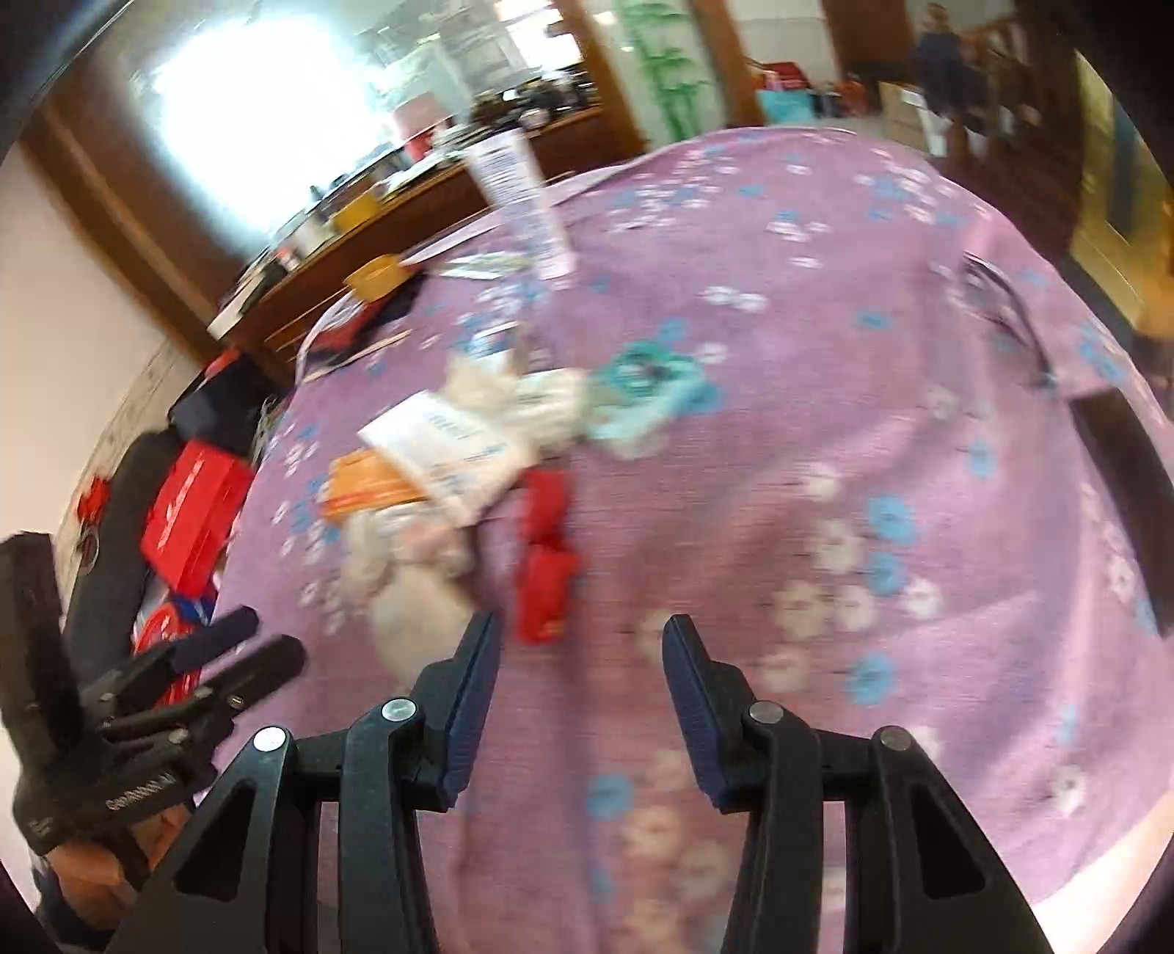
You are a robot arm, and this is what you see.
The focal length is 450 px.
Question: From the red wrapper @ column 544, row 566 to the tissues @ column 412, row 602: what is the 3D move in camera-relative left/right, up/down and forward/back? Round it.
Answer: 6 centimetres to the left, then 2 centimetres down, then 0 centimetres back

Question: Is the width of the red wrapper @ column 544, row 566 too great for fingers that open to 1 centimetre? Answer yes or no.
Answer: yes

